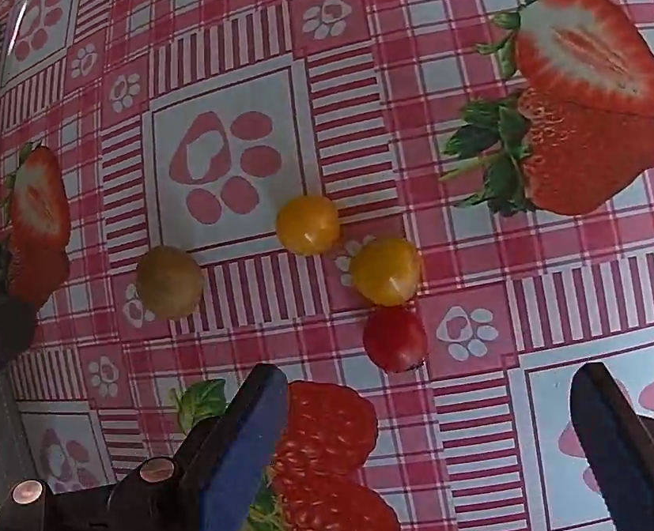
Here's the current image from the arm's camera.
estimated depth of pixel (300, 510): 17.1 cm
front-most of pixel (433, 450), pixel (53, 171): Pixel (433, 450)
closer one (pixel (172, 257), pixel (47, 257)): Pixel (172, 257)
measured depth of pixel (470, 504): 15.1 cm
